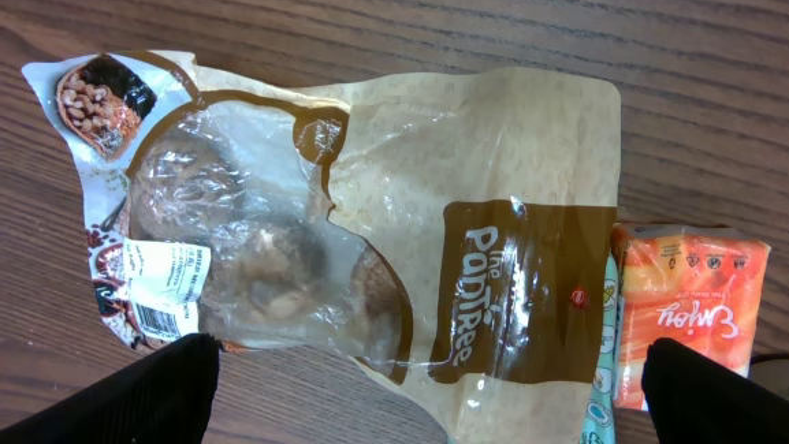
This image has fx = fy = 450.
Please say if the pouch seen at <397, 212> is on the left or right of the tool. Left, no doubt.
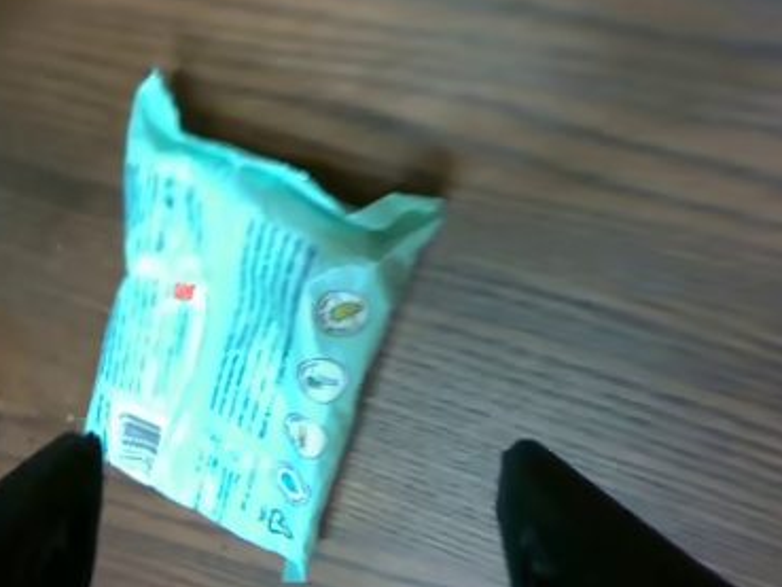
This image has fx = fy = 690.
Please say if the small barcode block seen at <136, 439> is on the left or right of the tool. Left, no doubt.
